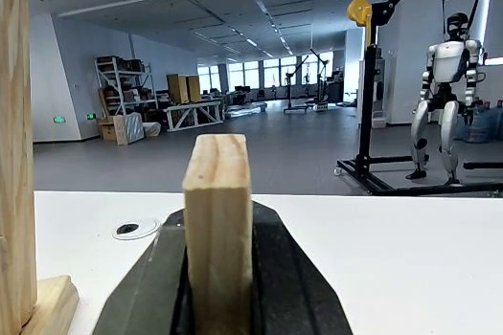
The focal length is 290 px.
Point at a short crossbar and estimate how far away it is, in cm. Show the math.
Pixel: (217, 239)
Edges: (188, 272), (251, 272)
Span in the image = 251 - 188 = 63 px
True span ≈ 1.3 cm
Depth = focal length · true span / span in the image = 290 · 1.3 / 63 = 6.0 cm
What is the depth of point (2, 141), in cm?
14.3
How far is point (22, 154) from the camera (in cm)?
15.9
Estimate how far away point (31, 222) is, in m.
0.175
